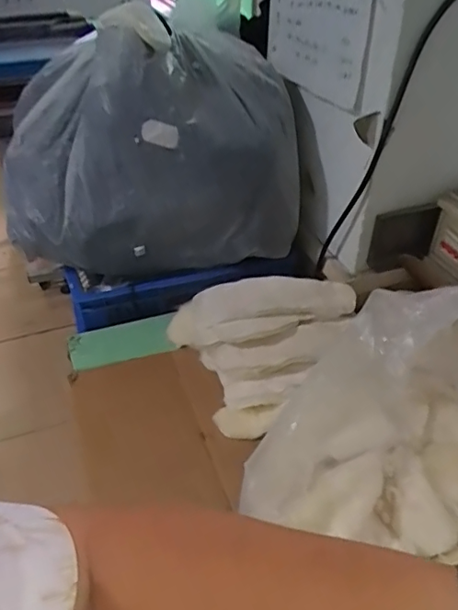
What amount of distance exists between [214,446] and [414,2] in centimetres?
70.3

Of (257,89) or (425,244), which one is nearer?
(257,89)

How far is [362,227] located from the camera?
3.224 ft

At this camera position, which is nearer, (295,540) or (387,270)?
(295,540)

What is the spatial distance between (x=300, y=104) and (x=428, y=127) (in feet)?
0.81

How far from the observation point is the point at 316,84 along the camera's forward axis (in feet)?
3.29

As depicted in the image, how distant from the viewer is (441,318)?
52.8cm

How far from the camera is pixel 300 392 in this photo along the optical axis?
2.007ft

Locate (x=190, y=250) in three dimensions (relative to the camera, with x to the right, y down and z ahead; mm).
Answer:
(-72, -102, 1018)

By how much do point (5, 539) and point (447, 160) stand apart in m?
0.97

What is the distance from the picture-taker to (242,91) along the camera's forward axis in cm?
92.0

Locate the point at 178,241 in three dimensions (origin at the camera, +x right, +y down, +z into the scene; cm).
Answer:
(-9.3, -11.7, 99.9)

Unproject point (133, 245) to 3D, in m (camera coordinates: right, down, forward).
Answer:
(-0.177, -0.110, 1.003)

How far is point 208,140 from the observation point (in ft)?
2.95

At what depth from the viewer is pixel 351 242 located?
3.317 ft

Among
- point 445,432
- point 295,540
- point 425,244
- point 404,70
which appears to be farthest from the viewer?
point 425,244

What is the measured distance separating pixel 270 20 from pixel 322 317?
575 mm

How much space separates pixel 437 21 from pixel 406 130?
0.16m

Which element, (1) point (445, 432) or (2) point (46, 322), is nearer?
(1) point (445, 432)

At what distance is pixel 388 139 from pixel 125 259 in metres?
0.51

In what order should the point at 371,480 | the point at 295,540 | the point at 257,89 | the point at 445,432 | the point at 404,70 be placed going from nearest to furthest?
the point at 295,540, the point at 371,480, the point at 445,432, the point at 404,70, the point at 257,89

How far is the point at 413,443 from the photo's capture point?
25.86 inches

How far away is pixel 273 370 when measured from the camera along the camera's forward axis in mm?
879
